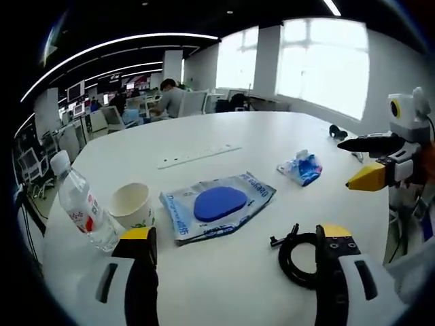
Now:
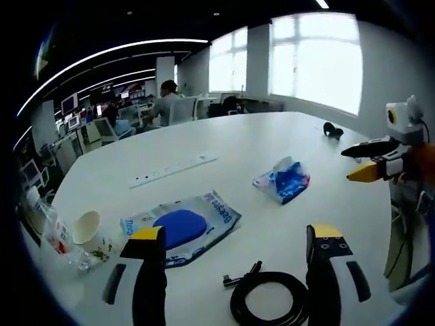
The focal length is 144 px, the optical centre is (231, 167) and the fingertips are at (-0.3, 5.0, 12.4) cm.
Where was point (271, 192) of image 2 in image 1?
[294, 176]
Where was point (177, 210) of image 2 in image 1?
[217, 186]
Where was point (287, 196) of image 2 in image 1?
[307, 180]
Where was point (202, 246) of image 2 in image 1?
[247, 215]
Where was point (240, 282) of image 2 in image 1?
[284, 242]
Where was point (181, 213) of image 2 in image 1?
[222, 189]
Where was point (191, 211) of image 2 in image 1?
[231, 187]
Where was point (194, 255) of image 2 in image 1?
[241, 223]
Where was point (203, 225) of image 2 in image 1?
[244, 199]
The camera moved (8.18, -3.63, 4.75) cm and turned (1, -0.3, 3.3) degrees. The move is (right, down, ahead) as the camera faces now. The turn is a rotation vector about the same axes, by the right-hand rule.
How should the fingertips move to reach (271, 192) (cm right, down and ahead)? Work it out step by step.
Match in image 1: (294, 176)
Lens distortion: too large to triangulate
Depth by eye: about 31.1 cm
Right of the camera: about 9.0 cm
Down from the camera: about 5.6 cm
From the fingertips = (right, down, depth) - fingertips = (9.0, 5.6, 31.1) - (-0.3, 5.0, 12.4) = (9.3, 0.6, 18.7) cm
Between the fingers? no
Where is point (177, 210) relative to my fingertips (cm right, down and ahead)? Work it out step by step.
Match in image 1: (217, 186)
Lens distortion: too large to triangulate
Depth by eye: about 26.5 cm
Right of the camera: about -10.7 cm
Down from the camera: about 8.5 cm
From the fingertips = (right, down, depth) - fingertips = (-10.7, 8.5, 26.5) - (-0.3, 5.0, 12.4) = (-10.4, 3.5, 14.1) cm
Between the fingers? no
